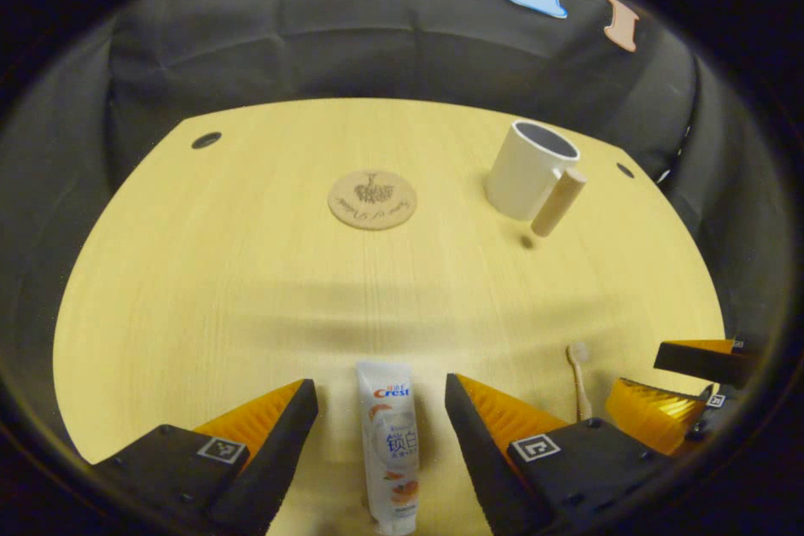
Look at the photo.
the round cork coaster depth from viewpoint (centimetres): 27.9
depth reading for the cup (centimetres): 21.2
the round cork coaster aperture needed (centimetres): 9.3
